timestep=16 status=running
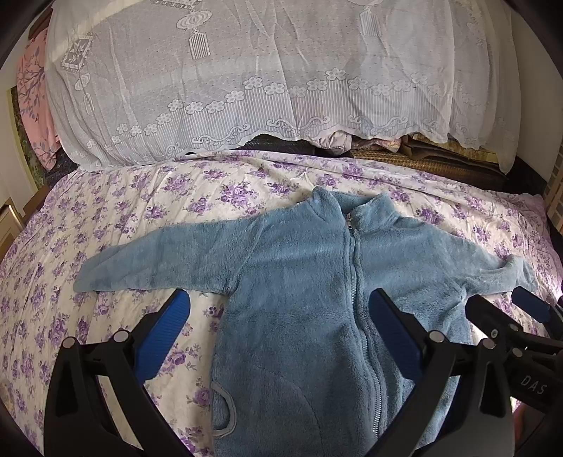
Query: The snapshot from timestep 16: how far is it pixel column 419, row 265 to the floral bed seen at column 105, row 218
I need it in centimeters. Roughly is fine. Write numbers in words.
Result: Sixty-five centimetres
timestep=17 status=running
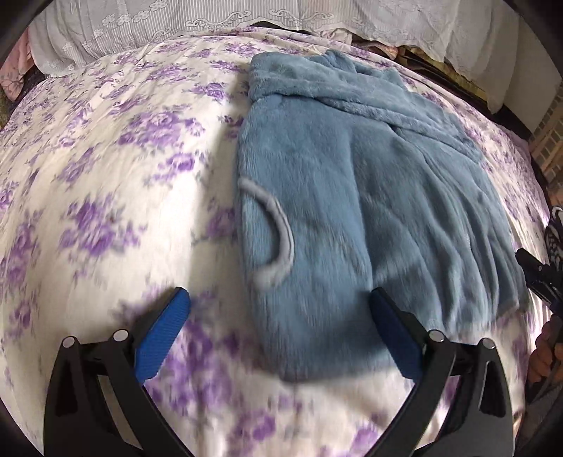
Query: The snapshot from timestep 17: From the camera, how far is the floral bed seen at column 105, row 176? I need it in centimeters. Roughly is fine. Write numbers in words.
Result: Eleven centimetres
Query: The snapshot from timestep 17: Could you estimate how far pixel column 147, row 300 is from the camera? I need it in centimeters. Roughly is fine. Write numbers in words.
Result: Nine centimetres
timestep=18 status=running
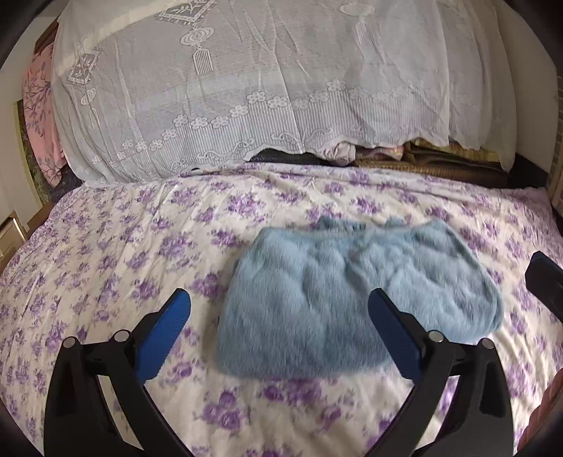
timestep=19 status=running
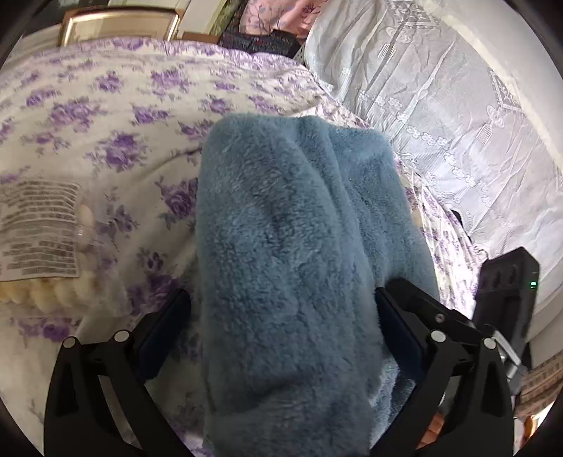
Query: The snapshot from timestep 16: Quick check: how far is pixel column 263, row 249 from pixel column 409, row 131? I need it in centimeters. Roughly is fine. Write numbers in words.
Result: Fifty-one centimetres
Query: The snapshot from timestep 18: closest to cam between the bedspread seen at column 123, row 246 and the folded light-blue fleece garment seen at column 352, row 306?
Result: The folded light-blue fleece garment
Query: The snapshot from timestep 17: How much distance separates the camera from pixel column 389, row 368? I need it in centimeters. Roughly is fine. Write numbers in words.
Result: Nine centimetres
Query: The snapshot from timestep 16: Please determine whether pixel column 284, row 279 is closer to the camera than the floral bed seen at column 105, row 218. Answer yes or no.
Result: Yes
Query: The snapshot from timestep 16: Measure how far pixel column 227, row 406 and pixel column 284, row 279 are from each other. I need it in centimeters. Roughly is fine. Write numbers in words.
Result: Eighteen centimetres
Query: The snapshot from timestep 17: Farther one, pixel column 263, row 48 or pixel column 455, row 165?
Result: Pixel column 263, row 48
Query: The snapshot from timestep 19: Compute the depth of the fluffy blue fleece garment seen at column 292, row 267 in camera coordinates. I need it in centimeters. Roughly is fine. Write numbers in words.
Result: Seven centimetres
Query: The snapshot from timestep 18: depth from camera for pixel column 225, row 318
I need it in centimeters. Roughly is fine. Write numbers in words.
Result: Twenty-one centimetres
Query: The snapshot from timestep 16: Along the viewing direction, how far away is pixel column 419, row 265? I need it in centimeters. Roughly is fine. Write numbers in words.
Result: Twenty-eight centimetres
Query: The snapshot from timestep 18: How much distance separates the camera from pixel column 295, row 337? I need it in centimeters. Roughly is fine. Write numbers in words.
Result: Nineteen centimetres
